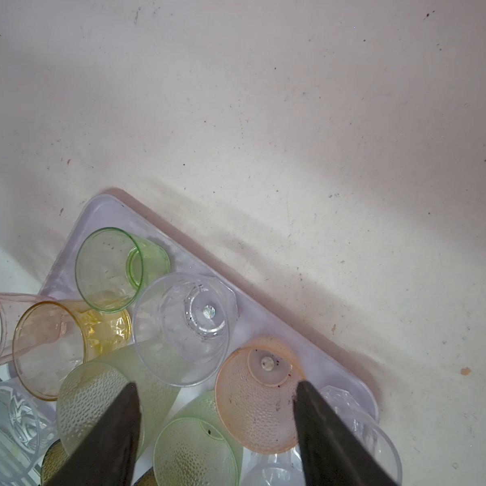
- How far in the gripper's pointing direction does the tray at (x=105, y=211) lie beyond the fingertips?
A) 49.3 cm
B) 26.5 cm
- B
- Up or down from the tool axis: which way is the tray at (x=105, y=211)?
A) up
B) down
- B
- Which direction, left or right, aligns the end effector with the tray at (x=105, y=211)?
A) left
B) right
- A
